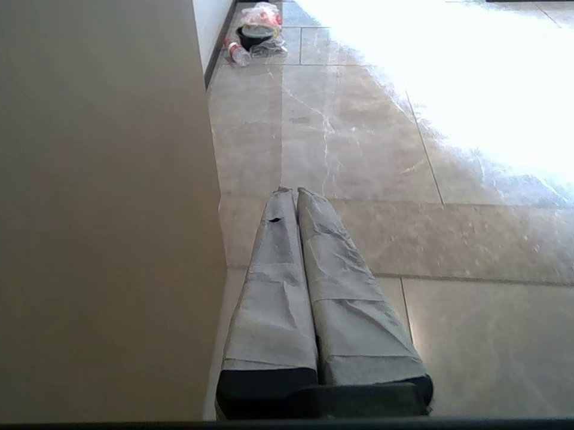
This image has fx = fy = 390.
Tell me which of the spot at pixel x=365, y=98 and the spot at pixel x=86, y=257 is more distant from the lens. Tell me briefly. The spot at pixel x=365, y=98 is further.
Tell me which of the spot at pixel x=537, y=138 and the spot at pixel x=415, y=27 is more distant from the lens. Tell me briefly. The spot at pixel x=415, y=27 is further.
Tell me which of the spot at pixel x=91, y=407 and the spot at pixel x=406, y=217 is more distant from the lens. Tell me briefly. The spot at pixel x=406, y=217 is further.
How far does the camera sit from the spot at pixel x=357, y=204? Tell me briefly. The camera is 108.3 cm from the spot at pixel x=357, y=204.
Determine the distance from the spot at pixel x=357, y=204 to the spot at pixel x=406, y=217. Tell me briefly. 12.9 cm
